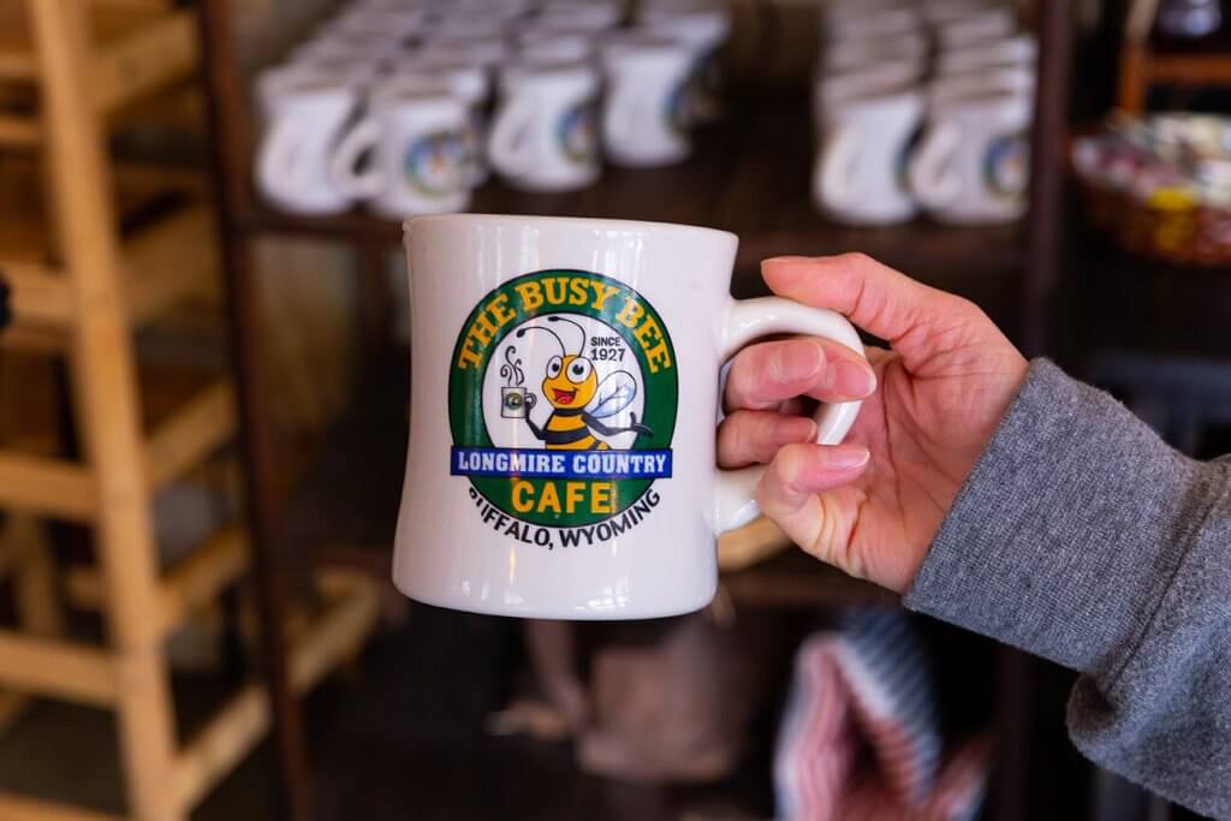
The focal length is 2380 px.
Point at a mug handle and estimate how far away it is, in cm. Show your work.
Position in the image: (825, 415)
Opposite edges: (741, 525), (801, 304)
Span in the image = sqrt((801 - 741)**2 + (525 - 304)**2) = 229 px
True span ~ 5.8 cm
Depth = focal length * true span / span in the image = 2380 * 5.8 / 229 = 60.3 cm
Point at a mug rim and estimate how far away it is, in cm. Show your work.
Position in the image: (564, 221)
Opposite edges: (404, 219), (738, 239)
Span in the image = sqrt((738 - 404)**2 + (239 - 219)**2) = 335 px
True span ~ 8.0 cm
Depth = focal length * true span / span in the image = 2380 * 8.0 / 335 = 56.8 cm
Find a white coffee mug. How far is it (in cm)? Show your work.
Position in the image: (577, 414)
Opposite edges: (518, 613), (629, 221)
Span in the image = sqrt((629 - 518)**2 + (613 - 221)**2) = 407 px
True span ~ 9.8 cm
Depth = focal length * true span / span in the image = 2380 * 9.8 / 407 = 57.3 cm
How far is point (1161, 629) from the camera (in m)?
0.613
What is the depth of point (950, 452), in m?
0.681
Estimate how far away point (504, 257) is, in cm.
56.6
